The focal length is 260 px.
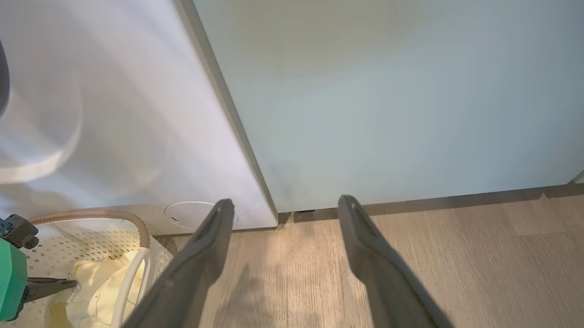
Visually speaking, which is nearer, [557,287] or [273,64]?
[273,64]

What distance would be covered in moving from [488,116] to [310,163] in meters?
0.176

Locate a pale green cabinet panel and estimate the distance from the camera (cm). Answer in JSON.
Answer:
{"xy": [397, 90], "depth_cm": 20.9}

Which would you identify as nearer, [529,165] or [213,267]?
[213,267]

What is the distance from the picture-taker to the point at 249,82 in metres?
0.198

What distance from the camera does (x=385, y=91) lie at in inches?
8.22

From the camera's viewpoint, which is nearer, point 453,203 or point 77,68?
point 77,68

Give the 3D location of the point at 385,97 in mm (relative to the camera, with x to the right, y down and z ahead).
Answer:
(78, -55, 214)

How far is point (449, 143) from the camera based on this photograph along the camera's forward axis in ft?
0.868

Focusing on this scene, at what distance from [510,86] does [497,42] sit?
0.053 meters

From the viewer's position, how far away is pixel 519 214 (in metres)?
0.414

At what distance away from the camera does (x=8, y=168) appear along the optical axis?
0.302 metres

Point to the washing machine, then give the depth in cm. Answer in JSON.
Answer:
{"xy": [111, 115], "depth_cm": 21.9}

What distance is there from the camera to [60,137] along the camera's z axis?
26.0 centimetres

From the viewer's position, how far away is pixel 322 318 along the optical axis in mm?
363

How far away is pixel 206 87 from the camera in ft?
0.657

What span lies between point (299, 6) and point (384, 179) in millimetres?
229

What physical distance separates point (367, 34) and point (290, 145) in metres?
0.122

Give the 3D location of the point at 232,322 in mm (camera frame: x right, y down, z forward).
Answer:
(-91, 244, 375)
